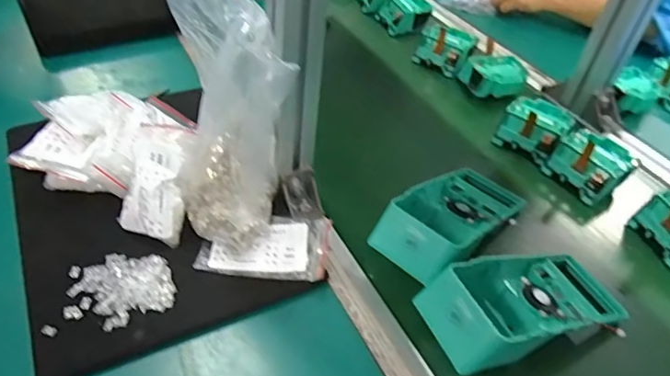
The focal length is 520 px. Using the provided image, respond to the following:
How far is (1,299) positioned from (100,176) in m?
0.14

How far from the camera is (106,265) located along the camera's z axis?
0.46m

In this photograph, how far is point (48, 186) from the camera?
509mm

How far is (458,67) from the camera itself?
0.79 metres

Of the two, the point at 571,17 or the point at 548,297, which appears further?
the point at 571,17

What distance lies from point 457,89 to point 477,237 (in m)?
0.36

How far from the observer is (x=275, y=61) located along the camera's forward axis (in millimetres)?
345

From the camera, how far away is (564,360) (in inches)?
17.85

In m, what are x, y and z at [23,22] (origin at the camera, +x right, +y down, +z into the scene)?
(-0.541, -0.286, 0.878)

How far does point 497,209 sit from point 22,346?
1.535 ft

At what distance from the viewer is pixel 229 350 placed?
0.41 m

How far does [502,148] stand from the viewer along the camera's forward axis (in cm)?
67.2

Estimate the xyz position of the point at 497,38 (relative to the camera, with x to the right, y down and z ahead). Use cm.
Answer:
(29.6, -27.4, 97.5)

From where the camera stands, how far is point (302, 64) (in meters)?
0.46

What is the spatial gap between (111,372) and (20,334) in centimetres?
8.8

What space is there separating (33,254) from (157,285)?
0.18m

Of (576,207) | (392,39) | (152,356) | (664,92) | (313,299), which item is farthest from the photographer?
(392,39)

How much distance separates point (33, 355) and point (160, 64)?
0.42 meters

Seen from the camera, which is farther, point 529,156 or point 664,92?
point 664,92

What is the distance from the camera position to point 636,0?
635 mm

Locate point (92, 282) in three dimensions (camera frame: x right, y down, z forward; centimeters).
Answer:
(-21.6, 8.5, 44.6)

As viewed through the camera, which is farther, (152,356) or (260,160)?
(260,160)

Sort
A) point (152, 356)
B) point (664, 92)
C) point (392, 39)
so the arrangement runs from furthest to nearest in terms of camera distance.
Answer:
point (392, 39), point (664, 92), point (152, 356)
